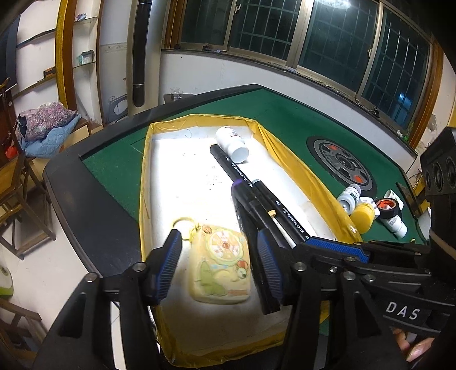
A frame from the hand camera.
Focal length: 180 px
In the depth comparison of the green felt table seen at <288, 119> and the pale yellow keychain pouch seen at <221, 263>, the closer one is the pale yellow keychain pouch.
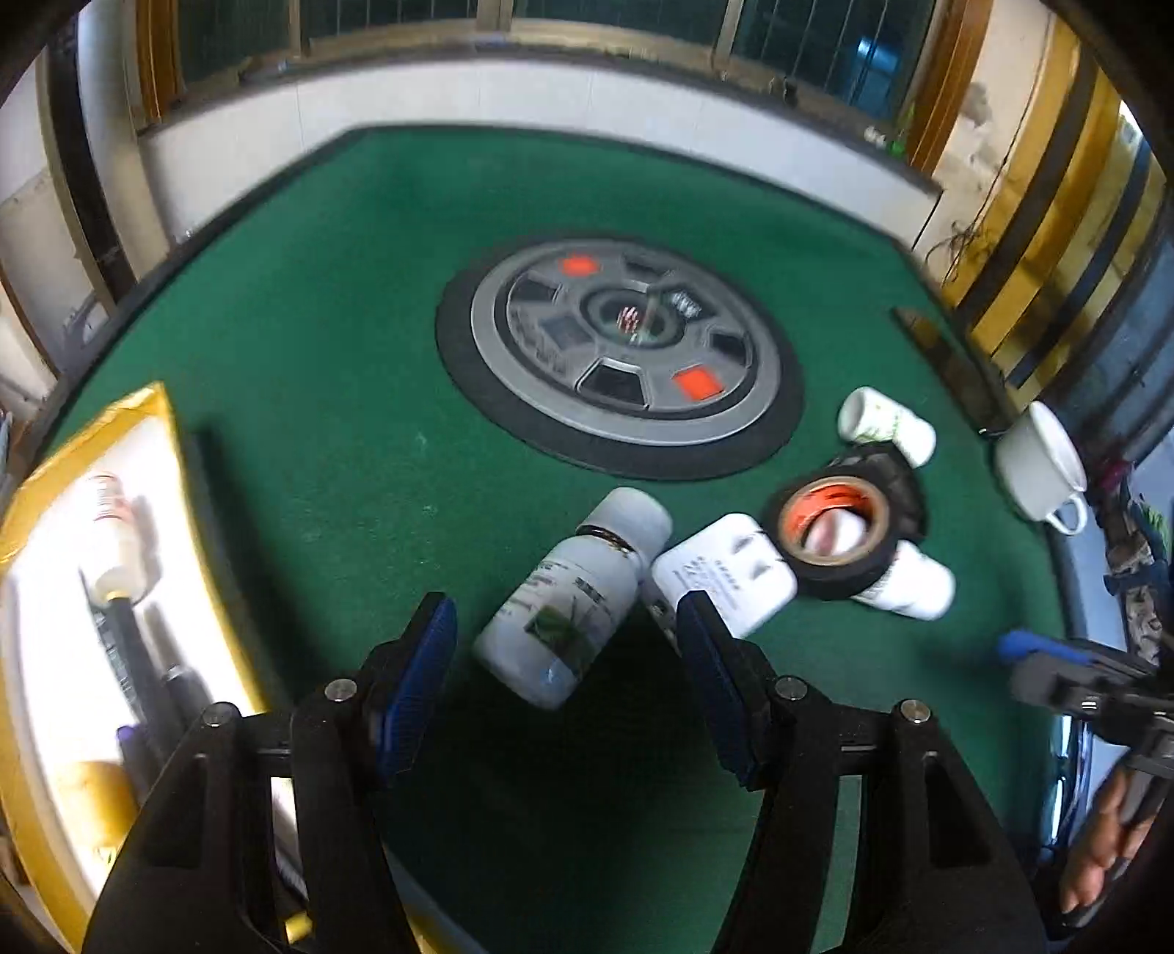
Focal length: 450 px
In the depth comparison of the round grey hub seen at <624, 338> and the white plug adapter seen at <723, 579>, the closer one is the white plug adapter.
